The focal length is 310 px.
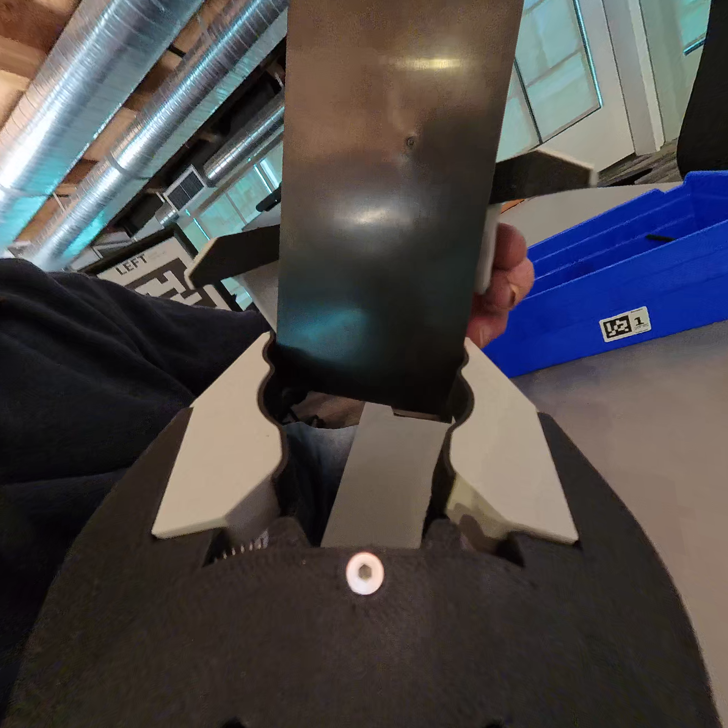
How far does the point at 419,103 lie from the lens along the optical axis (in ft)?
0.314

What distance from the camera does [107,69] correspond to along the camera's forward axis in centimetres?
216.6

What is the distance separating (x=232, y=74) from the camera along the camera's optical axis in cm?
276.0

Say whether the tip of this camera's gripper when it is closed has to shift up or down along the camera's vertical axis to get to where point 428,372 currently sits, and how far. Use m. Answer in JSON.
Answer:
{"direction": "down", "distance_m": 0.018}

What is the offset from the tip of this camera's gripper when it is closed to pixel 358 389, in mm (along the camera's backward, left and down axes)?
(32, 2, 25)

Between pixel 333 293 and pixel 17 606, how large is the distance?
243mm

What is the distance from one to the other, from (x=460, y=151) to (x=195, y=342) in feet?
1.220

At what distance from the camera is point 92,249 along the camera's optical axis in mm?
4657

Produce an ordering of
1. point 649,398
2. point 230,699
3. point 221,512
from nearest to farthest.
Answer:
point 230,699, point 221,512, point 649,398

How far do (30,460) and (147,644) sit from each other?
25.9 cm

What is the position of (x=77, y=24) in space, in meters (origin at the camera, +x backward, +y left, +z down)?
(-2.013, 1.885, -2.237)

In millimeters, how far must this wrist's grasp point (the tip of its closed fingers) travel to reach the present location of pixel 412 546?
221

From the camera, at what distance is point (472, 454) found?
75 mm

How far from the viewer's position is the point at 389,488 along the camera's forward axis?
13.79 inches

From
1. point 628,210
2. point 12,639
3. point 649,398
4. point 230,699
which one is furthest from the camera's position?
point 628,210

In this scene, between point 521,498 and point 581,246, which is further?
point 581,246

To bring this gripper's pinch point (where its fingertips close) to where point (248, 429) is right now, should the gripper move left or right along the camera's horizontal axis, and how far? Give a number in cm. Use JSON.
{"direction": "left", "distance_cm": 3.1}

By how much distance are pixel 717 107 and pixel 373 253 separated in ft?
4.455

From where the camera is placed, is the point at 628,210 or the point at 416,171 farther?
the point at 628,210

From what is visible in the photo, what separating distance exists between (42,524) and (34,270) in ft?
0.780

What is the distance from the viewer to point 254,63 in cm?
276.0

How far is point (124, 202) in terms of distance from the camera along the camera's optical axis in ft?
11.679

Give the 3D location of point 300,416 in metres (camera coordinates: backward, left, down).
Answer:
(-2.524, 0.528, 0.437)

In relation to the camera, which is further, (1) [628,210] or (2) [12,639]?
(1) [628,210]

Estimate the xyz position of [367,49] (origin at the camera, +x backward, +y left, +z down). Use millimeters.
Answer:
(-94, -1, -97)

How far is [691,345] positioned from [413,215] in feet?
1.189

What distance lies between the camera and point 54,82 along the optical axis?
2179mm
